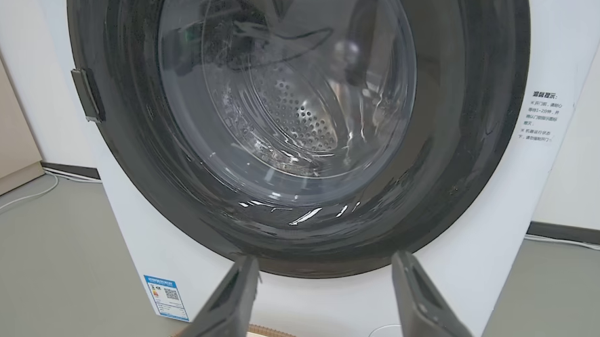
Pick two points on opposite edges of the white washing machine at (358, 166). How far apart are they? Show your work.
Real span ≈ 59.2 cm
Opposite edges: (97, 166), (551, 166)
Span in the image = 551 − 97 = 454 px
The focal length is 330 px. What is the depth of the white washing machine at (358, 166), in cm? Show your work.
Depth = focal length × real span / span in the image = 330 × 59.2 / 454 = 43.0 cm
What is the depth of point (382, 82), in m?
0.362
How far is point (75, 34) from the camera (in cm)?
36.0
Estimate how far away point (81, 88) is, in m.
0.389
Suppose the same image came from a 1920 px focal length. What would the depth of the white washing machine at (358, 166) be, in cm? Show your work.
Depth = focal length × real span / span in the image = 1920 × 59.2 / 454 = 250.4 cm
